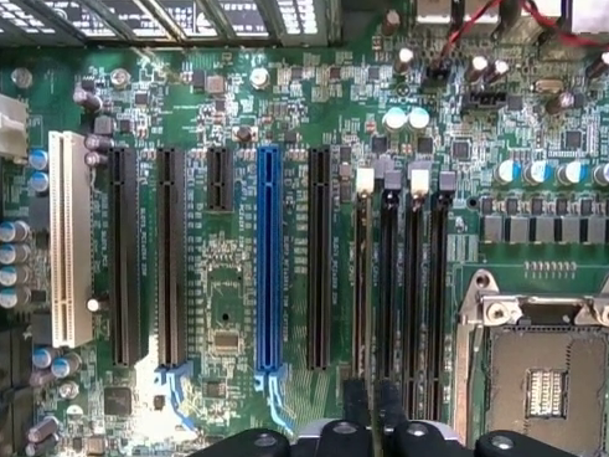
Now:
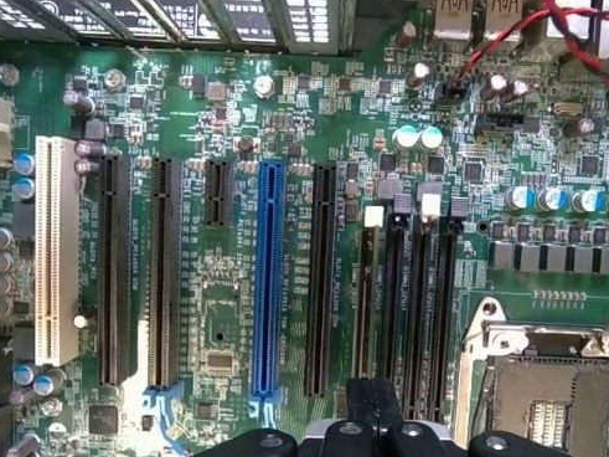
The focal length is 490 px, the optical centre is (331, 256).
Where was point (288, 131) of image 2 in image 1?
[283, 119]
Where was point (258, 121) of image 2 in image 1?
[255, 111]
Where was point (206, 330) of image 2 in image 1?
[212, 311]
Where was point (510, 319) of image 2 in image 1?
[503, 290]
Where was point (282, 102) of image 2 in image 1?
[276, 92]
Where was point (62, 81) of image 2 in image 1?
[72, 81]
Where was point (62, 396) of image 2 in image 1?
[78, 379]
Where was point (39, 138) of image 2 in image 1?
[51, 133]
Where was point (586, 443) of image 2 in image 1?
[583, 410]
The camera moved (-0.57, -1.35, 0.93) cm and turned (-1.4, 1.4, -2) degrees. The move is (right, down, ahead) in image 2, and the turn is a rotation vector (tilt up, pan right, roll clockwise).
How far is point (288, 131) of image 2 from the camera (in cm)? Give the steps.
Same point in image 1: (283, 119)
Lens distortion: small
Corrected for the turn = (283, 119) rotated by (1.4, -1.4, 2) degrees = (276, 104)
Parallax in y = 104 - 131 = -27 px
Pixels from centre = 104 - 256 = -152 px
Depth = (focal length * move down - pixels from centre * move ahead) / parallax = (490 * (-1.35) - (-152) * 0.93) / (-27) = (-661.5 - (-141.36)) / (-27) = -520.14 / (-27) = 19.3 cm
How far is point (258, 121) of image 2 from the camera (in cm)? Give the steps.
Same point in image 1: (255, 111)
Lens distortion: small
Corrected for the turn = (255, 111) rotated by (1.4, -1.4, 2) degrees = (247, 94)
Parallax in y = 94 - 121 = -27 px
Pixels from centre = 94 - 256 = -162 px
Depth = (focal length * move down - pixels from centre * move ahead) / parallax = (490 * (-1.35) - (-162) * 0.93) / (-27) = (-661.5 - (-150.66)) / (-27) = -510.84 / (-27) = 18.9 cm
